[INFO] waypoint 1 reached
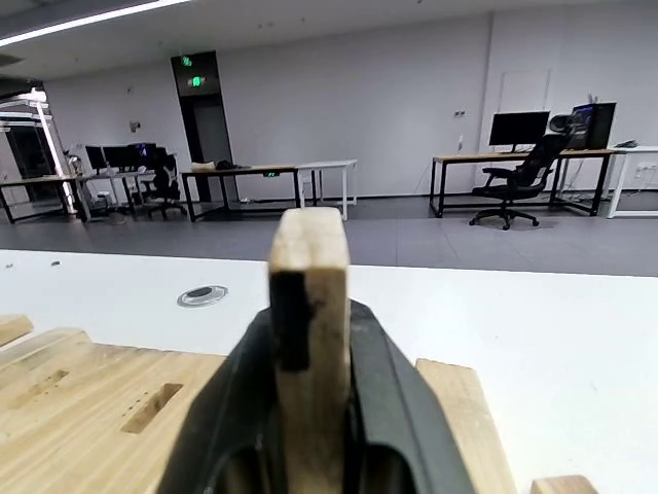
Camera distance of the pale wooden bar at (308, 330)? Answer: Roughly 0.060 m
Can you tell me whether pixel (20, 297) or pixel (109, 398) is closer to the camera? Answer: Pixel (109, 398)
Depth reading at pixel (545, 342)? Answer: Roughly 0.237 m
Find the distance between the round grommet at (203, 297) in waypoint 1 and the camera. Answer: Roughly 0.347 m
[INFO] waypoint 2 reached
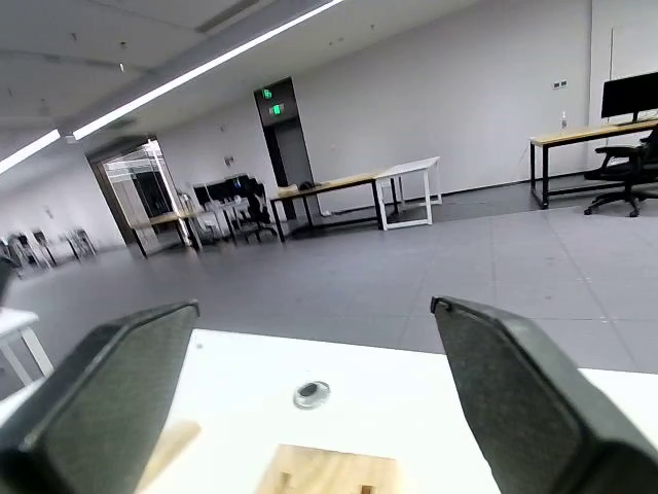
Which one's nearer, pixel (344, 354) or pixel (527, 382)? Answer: Pixel (527, 382)
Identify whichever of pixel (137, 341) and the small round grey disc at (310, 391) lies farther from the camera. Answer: The small round grey disc at (310, 391)
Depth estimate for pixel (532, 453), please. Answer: Roughly 0.057 m
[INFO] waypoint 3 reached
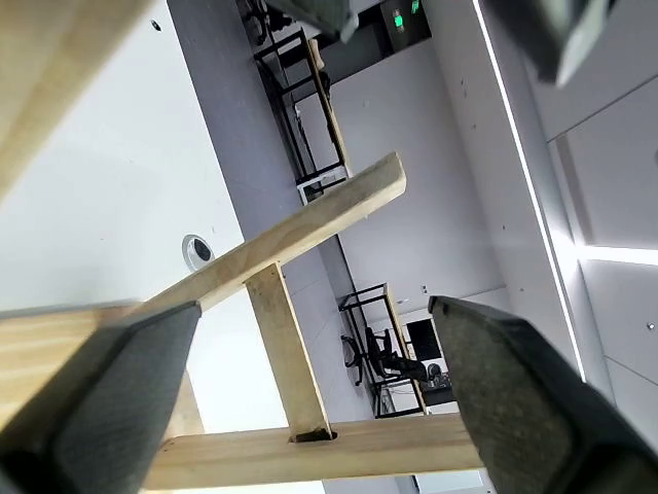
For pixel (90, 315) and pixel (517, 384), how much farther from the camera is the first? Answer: Roughly 0.139 m
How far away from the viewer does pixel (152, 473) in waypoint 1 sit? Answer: Roughly 0.129 m
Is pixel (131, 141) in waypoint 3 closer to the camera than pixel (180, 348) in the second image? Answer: No
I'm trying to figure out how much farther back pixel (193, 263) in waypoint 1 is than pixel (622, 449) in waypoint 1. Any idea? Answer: Roughly 0.285 m
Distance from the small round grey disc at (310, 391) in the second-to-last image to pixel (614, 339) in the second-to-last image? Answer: Roughly 1.335 m
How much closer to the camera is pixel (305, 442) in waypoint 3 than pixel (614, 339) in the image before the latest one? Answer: 0.992 m
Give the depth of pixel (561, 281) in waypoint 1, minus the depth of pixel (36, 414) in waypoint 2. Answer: 0.265 m
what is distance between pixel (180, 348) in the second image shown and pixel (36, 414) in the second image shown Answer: Roughly 0.035 m
